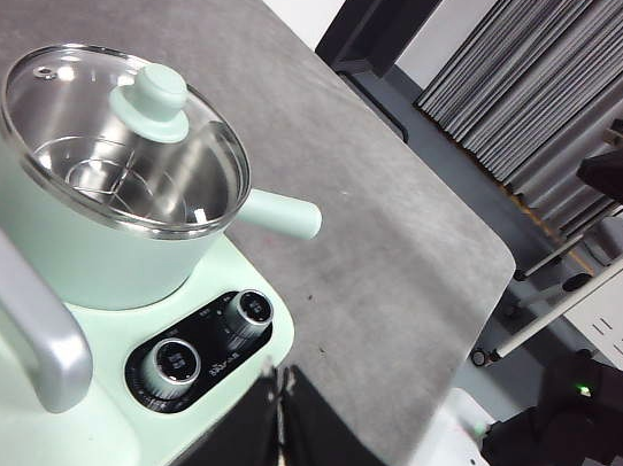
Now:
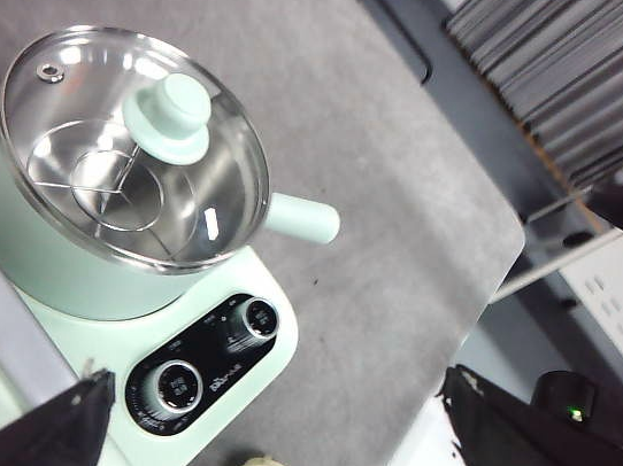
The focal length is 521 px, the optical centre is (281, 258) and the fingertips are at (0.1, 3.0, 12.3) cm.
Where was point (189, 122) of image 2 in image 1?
[168, 100]
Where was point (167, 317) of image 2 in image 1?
[164, 309]
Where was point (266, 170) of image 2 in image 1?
[245, 163]
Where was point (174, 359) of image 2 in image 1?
[171, 337]
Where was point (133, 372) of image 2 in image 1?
[133, 354]
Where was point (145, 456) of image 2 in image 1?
[147, 430]
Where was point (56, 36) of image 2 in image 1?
[51, 50]
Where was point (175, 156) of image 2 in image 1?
[159, 135]
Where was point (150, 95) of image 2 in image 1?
[132, 86]
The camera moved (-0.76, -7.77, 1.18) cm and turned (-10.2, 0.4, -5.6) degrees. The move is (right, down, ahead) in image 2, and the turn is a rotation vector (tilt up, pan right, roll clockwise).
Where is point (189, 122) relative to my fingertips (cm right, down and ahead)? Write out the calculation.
Match in image 1: (168, 100)
Lens distortion: small
Without the rotation = (168, 100) rotated by (10.2, -0.4, 5.6) degrees = (177, -20)
Disparity in y = -20 - 122 = -142 px
Pixels from centre = -20 - 258 = -278 px
Depth = (focal length * move down - pixels from centre * move ahead) / disparity = (521 * (-7.77) - (-278) * 1.18) / (-142) = (-4048.17 - (-328.04)) / (-142) = -3720.13 / (-142) = 26.2 cm
Right of the camera = (x - centre x) * depth / focal length = (189 - 281) * 26.2 / 521 = -4.6 cm
Down from the camera = (y - centre y) * depth / focal length = (122 - 258) * 26.2 / 521 = -6.8 cm
From the fingertips = (right, down, depth) - fingertips = (-4.6, -6.8, 26.2) - (0.1, 3.0, 12.3) = (-4.7, -9.8, 13.9) cm
Would closing now pinch that exact spot? no
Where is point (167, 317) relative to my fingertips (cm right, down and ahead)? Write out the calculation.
Match in image 1: (164, 309)
Lens distortion: small
Without the rotation = (164, 309) rotated by (10.2, -0.4, 5.6) degrees = (160, 204)
Disparity in y = 204 - 317 = -113 px
Pixels from centre = 204 - 258 = -54 px
Depth = (focal length * move down - pixels from centre * move ahead) / disparity = (521 * (-7.77) - (-54) * 1.18) / (-113) = (-4048.17 - (-63.72)) / (-113) = -3984.45 / (-113) = 35.3 cm
Right of the camera = (x - centre x) * depth / focal length = (167 - 281) * 35.3 / 521 = -7.7 cm
Down from the camera = (y - centre y) * depth / focal length = (317 - 258) * 35.3 / 521 = 4.0 cm
From the fingertips = (right, down, depth) - fingertips = (-7.7, 4.0, 35.3) - (0.1, 3.0, 12.3) = (-7.8, 1.0, 23.0) cm
Would closing now pinch that exact spot? no
